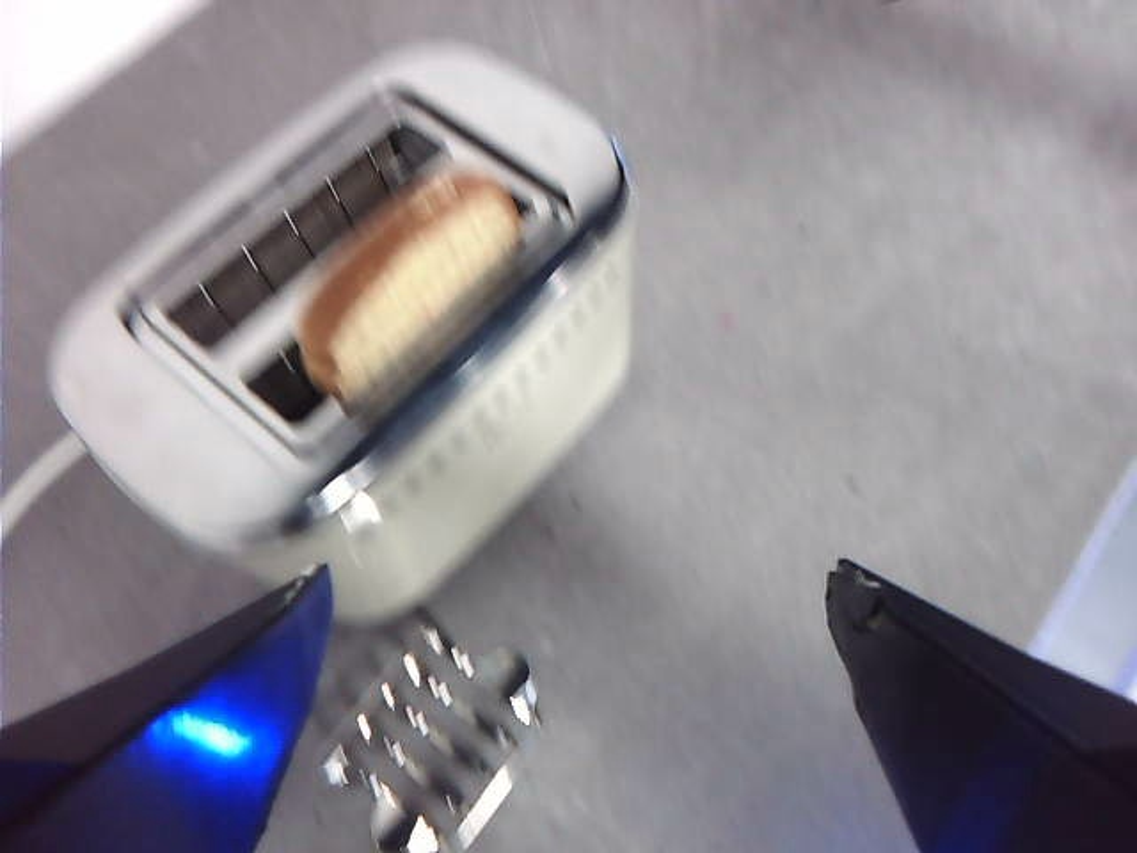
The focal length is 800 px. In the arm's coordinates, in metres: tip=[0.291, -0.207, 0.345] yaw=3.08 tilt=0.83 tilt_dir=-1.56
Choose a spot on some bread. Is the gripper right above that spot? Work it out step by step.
Bread: at (413, 285)
Spot straight below the gripper: (635, 759)
Gap right in the image ≈ -0.072 m
Gap up in the image ≈ 0.148 m
Image right, in the arm's axes = (cos(yaw), sin(yaw)) = (cos(3.08), sin(3.08)) = (-0.998, 0.062)
Image up, in the arm's axes = (-sin(yaw), cos(yaw)) = (-0.062, -0.998)
Move = gap right × image right + gap up × image up = -0.072 × (-0.998, 0.062) + 0.148 × (-0.062, -0.998) = (0.063, -0.152) m
Target = tip + move = (0.291, -0.207) + (0.063, -0.152) = (0.354, -0.359) m
Distance to move = √(0.063² + (-0.152)²) = 0.165 m
Lined up (within 0.02 m)? 0.165 ≥ 0.02, so no
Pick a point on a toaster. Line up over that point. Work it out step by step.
Toaster: at (214, 457)
Spot straight below the gripper: (635, 759)
Gap right in the image ≈ -0.154 m
Gap up in the image ≈ 0.095 m
Image right, in the arm's axes = (cos(yaw), sin(yaw)) = (cos(3.08), sin(3.08)) = (-0.998, 0.062)
Image up, in the arm's axes = (-sin(yaw), cos(yaw)) = (-0.062, -0.998)
Move = gap right × image right + gap up × image up = -0.154 × (-0.998, 0.062) + 0.095 × (-0.062, -0.998) = (0.148, -0.104) m
Target = tip + move = (0.291, -0.207) + (0.148, -0.104) = (0.439, -0.311) m
Distance to move = √(0.148² + (-0.104)²) = 0.181 m
Already lined up (within 0.02 m)? 0.181 ≥ 0.02, so no
